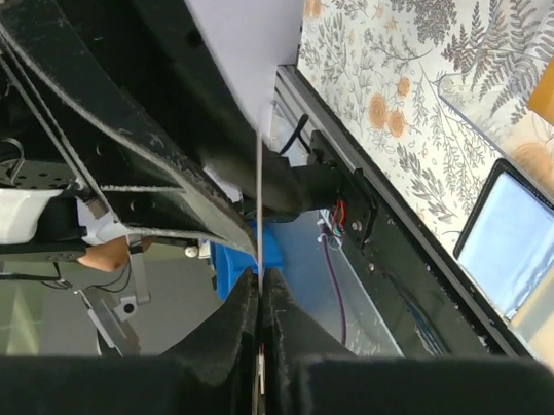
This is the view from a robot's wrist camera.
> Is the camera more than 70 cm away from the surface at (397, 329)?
No
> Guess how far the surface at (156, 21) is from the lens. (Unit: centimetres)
Approx. 17.0 cm
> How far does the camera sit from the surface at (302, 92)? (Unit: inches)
Approx. 28.5 in
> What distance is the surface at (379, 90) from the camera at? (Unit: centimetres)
Approx. 50.0 cm
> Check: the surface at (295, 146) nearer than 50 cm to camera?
No
